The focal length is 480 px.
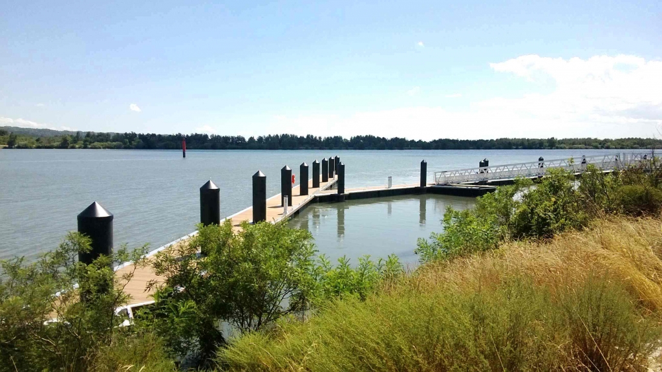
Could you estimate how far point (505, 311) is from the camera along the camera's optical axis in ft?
10.1

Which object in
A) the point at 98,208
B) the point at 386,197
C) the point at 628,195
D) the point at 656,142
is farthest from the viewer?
the point at 386,197

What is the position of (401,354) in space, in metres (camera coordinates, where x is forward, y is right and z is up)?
(2.98, 0.44, -1.05)

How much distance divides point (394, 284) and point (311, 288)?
1003 millimetres

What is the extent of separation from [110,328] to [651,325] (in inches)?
165

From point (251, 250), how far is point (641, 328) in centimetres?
370

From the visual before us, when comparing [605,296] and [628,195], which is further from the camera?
[628,195]

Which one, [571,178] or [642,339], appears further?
[571,178]

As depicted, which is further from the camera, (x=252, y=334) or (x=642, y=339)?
(x=252, y=334)

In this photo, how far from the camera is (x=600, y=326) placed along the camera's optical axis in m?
3.25

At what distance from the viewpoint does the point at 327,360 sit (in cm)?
328

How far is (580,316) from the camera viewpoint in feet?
11.0

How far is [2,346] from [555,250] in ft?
20.1

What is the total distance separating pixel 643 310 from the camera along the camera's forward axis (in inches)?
173

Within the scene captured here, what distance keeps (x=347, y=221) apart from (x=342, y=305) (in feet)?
44.8

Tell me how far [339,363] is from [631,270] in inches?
136

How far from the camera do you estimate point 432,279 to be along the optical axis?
222 inches

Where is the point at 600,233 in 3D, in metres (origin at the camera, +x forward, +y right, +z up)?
(6.66, 3.76, -0.67)

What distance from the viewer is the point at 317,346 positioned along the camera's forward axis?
3812 millimetres

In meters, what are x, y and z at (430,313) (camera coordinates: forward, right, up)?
(3.28, 0.68, -0.87)

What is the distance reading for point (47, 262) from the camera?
3928 mm

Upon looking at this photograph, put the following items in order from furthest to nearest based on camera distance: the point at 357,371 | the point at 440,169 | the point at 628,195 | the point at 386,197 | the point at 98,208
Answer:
the point at 440,169, the point at 386,197, the point at 628,195, the point at 98,208, the point at 357,371

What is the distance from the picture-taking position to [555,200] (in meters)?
9.12
